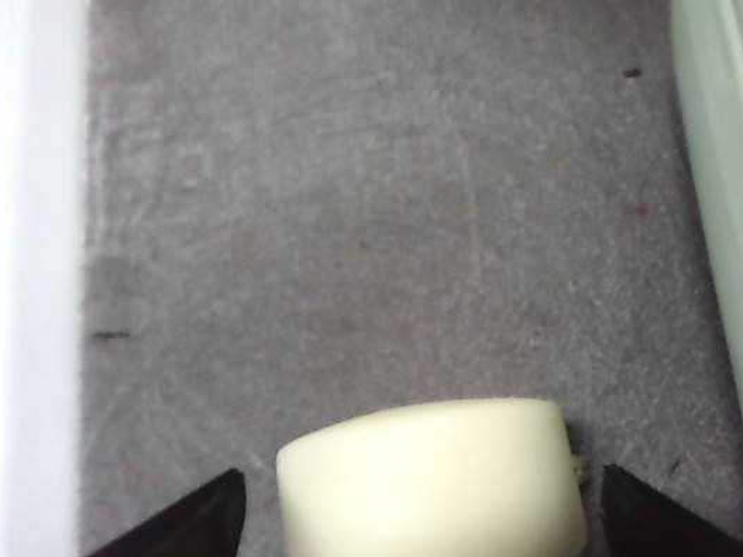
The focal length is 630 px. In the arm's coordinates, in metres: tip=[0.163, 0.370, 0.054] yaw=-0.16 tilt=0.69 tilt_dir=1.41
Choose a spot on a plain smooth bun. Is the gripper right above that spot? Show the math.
Plain smooth bun: pixel (433, 521)
Going straight down, the gripper lands at: (427, 489)
Gap right in the image ≈ 0.001 m
Gap up in the image ≈ -0.006 m
Image right, in the arm's axes = (cos(yaw), sin(yaw)) = (cos(-0.16), sin(-0.16)) = (0.987, -0.159)
Image up, in the arm's axes = (-sin(yaw), cos(yaw)) = (0.159, 0.987)
Move = gap right × image right + gap up × image up = 0.001 × (0.987, -0.159) + (-0.006) × (0.159, 0.987) = (0.000, -0.006) m
New position = tip + move = (0.163, 0.370) + (0.000, -0.006) = (0.163, 0.364) m
Length of the move = √(0.000² + (-0.006)²) = 0.006 m
Lined up (within 0.02 m)? 0.006 < 0.02, so yes
